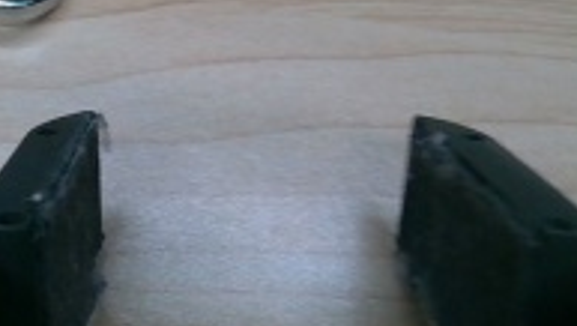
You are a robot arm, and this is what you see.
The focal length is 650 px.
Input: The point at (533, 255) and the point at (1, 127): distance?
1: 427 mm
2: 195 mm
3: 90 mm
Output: 3
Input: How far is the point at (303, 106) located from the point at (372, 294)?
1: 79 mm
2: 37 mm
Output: 2
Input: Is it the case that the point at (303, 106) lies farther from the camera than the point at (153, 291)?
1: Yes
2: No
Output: 1
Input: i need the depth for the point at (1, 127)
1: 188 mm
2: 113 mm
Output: 2
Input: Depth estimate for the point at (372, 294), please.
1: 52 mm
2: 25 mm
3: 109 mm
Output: 3
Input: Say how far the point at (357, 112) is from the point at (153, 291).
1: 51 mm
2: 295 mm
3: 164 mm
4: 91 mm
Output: 1
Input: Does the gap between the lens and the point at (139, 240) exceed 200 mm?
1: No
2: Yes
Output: 1
